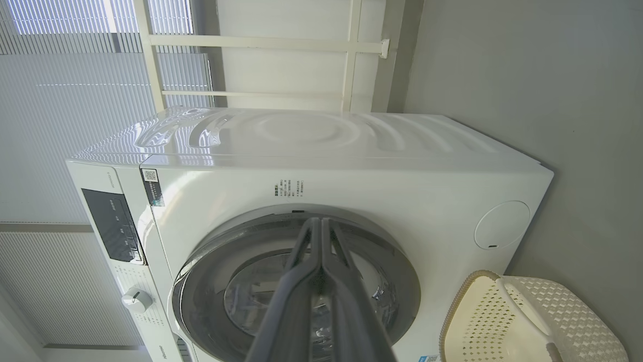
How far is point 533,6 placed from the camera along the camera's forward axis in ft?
1.67

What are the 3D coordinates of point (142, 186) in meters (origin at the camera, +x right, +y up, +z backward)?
(-0.263, -0.008, -0.384)

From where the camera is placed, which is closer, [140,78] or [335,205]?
[335,205]

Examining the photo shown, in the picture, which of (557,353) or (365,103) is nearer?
(557,353)

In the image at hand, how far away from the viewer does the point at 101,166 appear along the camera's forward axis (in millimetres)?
367

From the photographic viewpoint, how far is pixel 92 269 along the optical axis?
55.91 inches

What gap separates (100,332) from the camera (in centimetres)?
165.7

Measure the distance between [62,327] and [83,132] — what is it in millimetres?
1435

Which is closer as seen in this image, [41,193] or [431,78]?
[431,78]

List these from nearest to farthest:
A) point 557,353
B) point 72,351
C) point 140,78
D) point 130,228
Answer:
point 557,353, point 130,228, point 140,78, point 72,351

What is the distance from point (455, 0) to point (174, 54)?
993 millimetres

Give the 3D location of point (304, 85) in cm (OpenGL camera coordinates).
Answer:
(-7.1, 40.2, -112.2)

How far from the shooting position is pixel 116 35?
3.262ft

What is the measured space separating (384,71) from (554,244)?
0.83 metres

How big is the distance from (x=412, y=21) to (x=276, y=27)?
0.50m

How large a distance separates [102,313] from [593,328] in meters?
2.20

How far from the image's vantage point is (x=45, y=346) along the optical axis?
67.37 inches

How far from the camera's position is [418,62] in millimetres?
978

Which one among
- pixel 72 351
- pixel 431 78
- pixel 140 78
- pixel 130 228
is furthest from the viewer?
pixel 72 351

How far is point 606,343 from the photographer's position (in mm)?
319

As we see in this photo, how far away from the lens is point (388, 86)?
1.06 meters

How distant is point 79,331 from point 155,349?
1.75 meters

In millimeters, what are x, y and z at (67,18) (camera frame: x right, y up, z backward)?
(-977, 627, -949)
